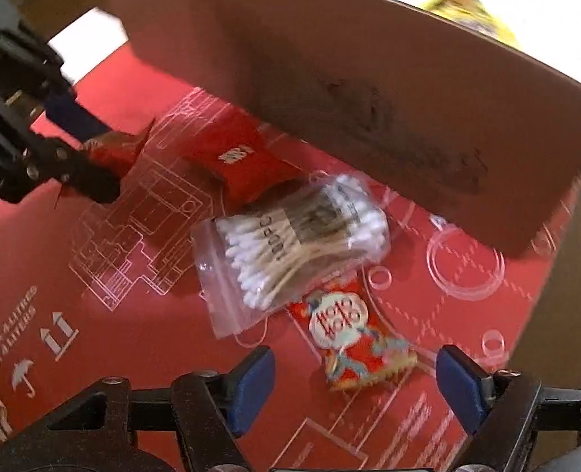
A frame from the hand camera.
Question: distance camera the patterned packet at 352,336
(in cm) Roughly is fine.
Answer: Roughly 19 centimeters

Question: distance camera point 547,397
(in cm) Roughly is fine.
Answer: Roughly 8 centimeters

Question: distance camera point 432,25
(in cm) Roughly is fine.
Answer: Roughly 13 centimeters

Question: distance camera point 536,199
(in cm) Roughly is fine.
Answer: Roughly 16 centimeters

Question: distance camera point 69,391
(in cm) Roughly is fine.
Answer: Roughly 20 centimeters

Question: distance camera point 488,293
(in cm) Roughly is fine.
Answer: Roughly 19 centimeters

